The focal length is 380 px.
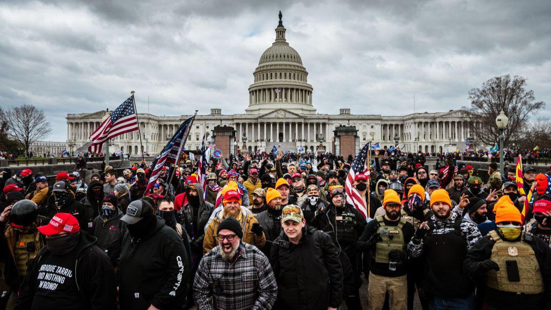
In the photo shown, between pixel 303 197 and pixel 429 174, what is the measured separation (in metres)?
6.06

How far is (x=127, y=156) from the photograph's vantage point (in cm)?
5325

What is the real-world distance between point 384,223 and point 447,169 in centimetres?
578

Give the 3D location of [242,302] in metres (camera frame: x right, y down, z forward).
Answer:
(-0.33, 1.51, 3.87)

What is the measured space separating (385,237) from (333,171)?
16.3ft

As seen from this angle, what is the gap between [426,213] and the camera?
537 cm

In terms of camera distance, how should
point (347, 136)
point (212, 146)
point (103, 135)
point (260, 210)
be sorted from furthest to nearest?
1. point (347, 136)
2. point (212, 146)
3. point (103, 135)
4. point (260, 210)

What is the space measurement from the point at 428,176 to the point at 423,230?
6.60m

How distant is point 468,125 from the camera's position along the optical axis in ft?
165

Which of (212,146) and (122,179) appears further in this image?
(212,146)

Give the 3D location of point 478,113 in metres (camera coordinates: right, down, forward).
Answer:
(25.26, -5.20, 47.06)

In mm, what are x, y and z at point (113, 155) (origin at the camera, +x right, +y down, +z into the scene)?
(-18026, 90, 41938)

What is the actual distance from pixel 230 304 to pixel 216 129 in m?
32.3

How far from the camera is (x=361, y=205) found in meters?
7.09

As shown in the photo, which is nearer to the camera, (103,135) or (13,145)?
(103,135)

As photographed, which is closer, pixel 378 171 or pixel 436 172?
pixel 436 172

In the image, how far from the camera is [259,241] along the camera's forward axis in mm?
4965

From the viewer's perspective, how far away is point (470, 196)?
23.0 feet

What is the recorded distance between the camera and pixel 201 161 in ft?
33.4

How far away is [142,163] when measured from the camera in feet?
54.6

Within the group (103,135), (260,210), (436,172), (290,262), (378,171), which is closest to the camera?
(290,262)

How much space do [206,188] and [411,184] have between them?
15.9 ft

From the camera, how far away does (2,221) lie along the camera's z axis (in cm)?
504
